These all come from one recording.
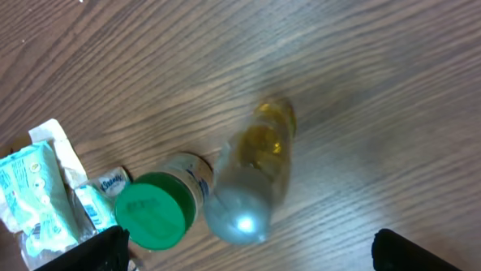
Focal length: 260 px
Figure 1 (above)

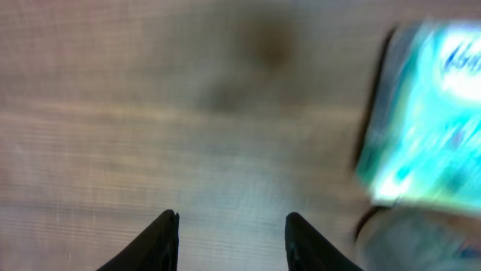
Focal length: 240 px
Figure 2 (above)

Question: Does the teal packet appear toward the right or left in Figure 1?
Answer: left

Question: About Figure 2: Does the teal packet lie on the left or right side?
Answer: right

